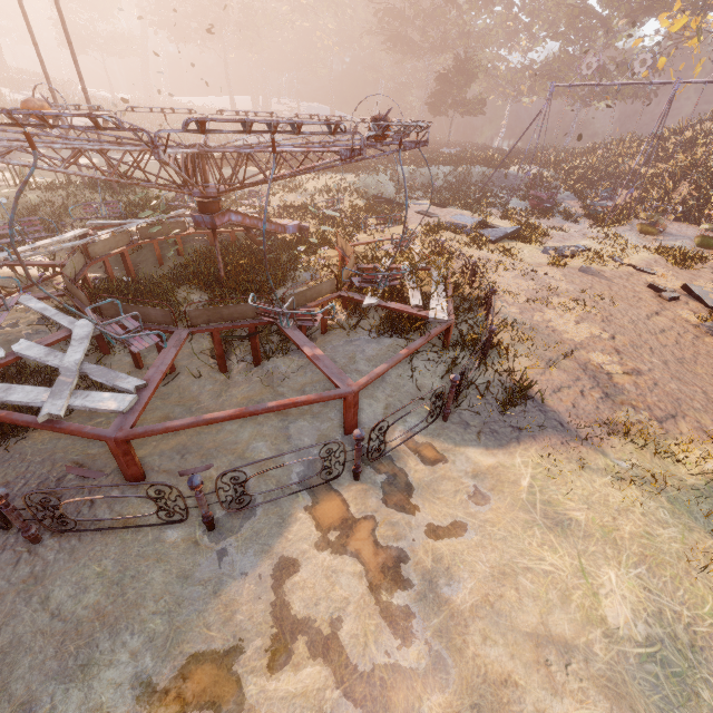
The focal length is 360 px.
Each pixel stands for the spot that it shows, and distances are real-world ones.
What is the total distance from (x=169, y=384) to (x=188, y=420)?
294cm

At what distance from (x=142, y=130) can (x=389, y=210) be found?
17.7 meters

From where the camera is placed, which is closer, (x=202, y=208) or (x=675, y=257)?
(x=202, y=208)

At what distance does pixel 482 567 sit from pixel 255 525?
280 centimetres

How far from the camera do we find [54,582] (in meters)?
3.91

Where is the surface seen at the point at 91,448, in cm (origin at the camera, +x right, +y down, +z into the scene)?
(-421, 146, 568)

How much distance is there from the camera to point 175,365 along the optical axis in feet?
25.5

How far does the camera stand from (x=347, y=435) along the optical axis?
19.3 feet

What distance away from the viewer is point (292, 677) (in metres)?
3.35

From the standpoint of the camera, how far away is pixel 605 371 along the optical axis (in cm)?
726

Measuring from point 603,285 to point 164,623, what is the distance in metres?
14.1

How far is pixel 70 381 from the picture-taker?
5.09 m

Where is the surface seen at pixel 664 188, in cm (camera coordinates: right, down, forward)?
(1873, -1019, 2167)

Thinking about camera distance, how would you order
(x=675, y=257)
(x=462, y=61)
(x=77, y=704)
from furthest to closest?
(x=462, y=61) → (x=675, y=257) → (x=77, y=704)

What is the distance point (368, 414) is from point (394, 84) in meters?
85.4

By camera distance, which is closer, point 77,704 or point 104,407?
point 77,704

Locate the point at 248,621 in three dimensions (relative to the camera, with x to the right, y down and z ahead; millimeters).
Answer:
(-1116, 2746, 3699)

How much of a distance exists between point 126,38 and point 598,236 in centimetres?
6451

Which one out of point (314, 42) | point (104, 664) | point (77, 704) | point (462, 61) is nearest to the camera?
point (77, 704)

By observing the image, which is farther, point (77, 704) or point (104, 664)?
point (104, 664)

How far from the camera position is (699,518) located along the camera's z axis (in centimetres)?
462

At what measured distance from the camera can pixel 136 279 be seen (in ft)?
34.5

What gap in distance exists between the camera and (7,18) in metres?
56.5
